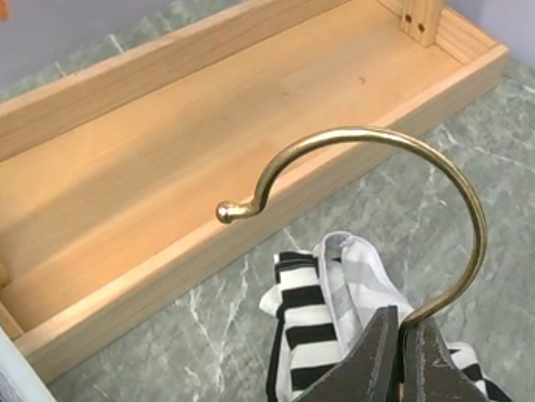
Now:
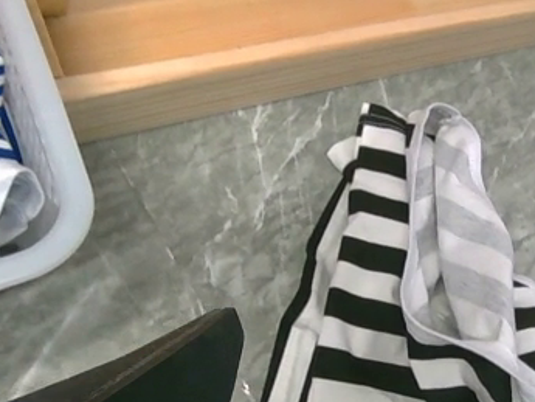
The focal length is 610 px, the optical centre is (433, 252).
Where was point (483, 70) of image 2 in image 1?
[367, 185]
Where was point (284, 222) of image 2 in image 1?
[242, 377]
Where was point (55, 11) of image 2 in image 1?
[2, 282]
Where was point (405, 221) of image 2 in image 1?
[335, 338]
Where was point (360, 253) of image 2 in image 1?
[308, 379]
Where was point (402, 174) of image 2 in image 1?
[321, 301]
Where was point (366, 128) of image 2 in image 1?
[282, 274]
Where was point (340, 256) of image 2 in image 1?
[293, 387]
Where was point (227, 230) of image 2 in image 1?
out of view
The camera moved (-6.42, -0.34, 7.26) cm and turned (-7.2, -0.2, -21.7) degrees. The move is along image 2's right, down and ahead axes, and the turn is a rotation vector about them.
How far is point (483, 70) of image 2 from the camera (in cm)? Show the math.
In image 1: (367, 185)
Lens distortion: small
With the camera's turn undone = (367, 185) rotated by (7.2, 0.2, 21.7) degrees = (412, 88)
Disparity in x = 412 - 483 = -71 px
Pixels from centre = 412 - 433 = -21 px
Depth = (focal length * move right - pixels from centre * move ahead) / disparity = (610 * (-6.42) - (-21) * 7.26) / (-71) = (-3916.2 - (-152.46)) / (-71) = -3763.74 / (-71) = 53.0 cm
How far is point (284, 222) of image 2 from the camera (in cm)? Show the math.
In image 1: (242, 377)
Lens distortion: small
With the camera's turn undone = (242, 377) rotated by (7.2, 0.2, 21.7) degrees = (228, 223)
Disparity in x = 228 - 284 = -56 px
Pixels from centre = 228 - 433 = -205 px
Depth = (focal length * move right - pixels from centre * move ahead) / disparity = (610 * (-6.42) - (-205) * 7.26) / (-56) = (-3916.2 - (-1488.3)) / (-56) = -2427.9 / (-56) = 43.4 cm
